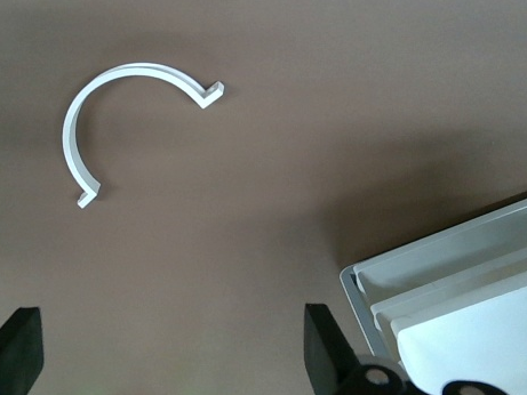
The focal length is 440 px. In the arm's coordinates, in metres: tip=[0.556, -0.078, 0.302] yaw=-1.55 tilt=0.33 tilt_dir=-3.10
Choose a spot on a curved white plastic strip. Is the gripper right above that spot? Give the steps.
Curved white plastic strip: at (204, 96)
Spot straight below the gripper: (189, 92)
Error right in the image ~ 0.013 m
Error up in the image ~ -0.005 m
Image right, in the arm's axes = (cos(yaw), sin(yaw)) = (cos(-1.55), sin(-1.55)) = (0.021, -1.000)
Image up, in the arm's axes = (-sin(yaw), cos(yaw)) = (1.000, 0.021)
Move = error right * image right + error up * image up = 0.013 * (0.021, -1.000) + (-0.005) * (1.000, 0.021) = (-0.005, -0.013) m
Goal = tip + move = (0.556, -0.078) + (-0.005, -0.013) = (0.551, -0.091) m
Distance to move = sqrt((-0.005)**2 + (-0.013)**2) = 0.014 m
Lined up (within 0.02 m)? 0.014 < 0.02, so yes
